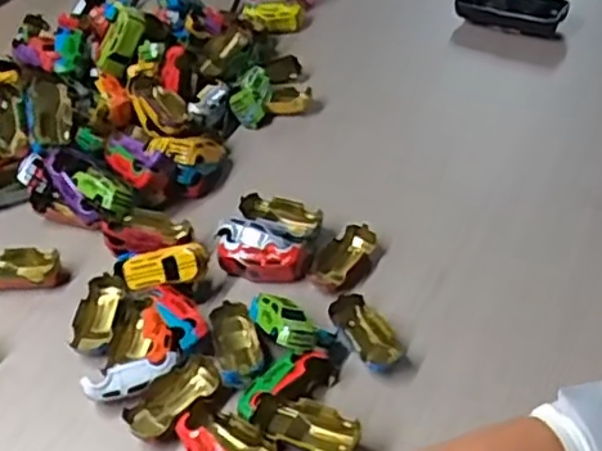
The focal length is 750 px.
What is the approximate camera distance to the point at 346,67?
74.2cm

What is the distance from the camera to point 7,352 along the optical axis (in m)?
0.539

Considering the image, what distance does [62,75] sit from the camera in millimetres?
698

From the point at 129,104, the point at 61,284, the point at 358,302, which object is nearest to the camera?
the point at 358,302

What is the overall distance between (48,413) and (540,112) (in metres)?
0.500

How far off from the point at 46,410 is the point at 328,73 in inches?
16.07

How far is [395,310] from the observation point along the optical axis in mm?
537

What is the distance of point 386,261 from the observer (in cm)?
56.5

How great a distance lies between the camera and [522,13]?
73.0 centimetres

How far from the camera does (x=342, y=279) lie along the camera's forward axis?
0.552 m

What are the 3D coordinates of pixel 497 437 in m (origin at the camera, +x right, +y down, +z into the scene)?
(0.093, 0.101, 0.348)

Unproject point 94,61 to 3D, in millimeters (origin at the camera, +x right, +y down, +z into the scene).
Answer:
(-194, -155, 717)

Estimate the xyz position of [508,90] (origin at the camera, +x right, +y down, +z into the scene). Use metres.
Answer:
(0.200, -0.129, 0.716)

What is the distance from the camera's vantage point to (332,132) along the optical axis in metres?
0.688

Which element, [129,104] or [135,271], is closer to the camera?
[135,271]

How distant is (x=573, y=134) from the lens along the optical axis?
0.696m

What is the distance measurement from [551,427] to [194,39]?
553 mm

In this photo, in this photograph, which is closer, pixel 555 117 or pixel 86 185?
pixel 86 185

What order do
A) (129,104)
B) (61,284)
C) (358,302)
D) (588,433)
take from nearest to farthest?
1. (588,433)
2. (358,302)
3. (61,284)
4. (129,104)

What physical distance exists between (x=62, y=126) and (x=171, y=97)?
98mm

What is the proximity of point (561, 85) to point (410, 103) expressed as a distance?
6.09 inches

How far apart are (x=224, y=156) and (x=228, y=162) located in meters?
0.011

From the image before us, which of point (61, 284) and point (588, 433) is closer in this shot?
point (588, 433)
